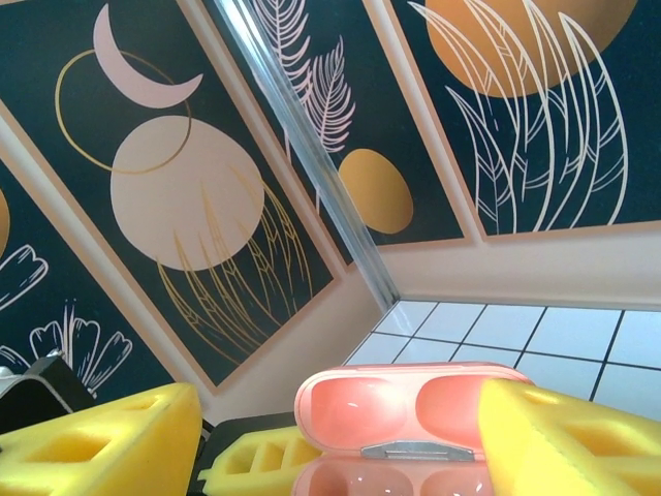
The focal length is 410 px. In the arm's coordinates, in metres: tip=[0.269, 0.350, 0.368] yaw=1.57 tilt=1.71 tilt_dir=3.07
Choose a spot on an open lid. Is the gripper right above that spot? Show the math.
Open lid: pixel (403, 405)
Going straight down, the gripper lands at: (382, 470)
Gap right in the picture ≈ 0.012 m
Gap up in the picture ≈ 0.007 m
Picture right, in the arm's axes = (cos(yaw), sin(yaw)) = (cos(1.57), sin(1.57)) = (0.001, 1.000)
Picture up, in the arm's axes = (-sin(yaw), cos(yaw)) = (-1.000, 0.001)
Move = gap right · picture right + gap up · picture up = 0.012 · (0.001, 1.000) + 0.007 · (-1.000, 0.001) = (-0.007, 0.012) m
Target = tip + move = (0.269, 0.350) + (-0.007, 0.012) = (0.262, 0.362) m
Distance to move = √((-0.007)² + 0.012²) = 0.014 m
Lined up (within 0.02 m)? 0.014 < 0.02, so yes
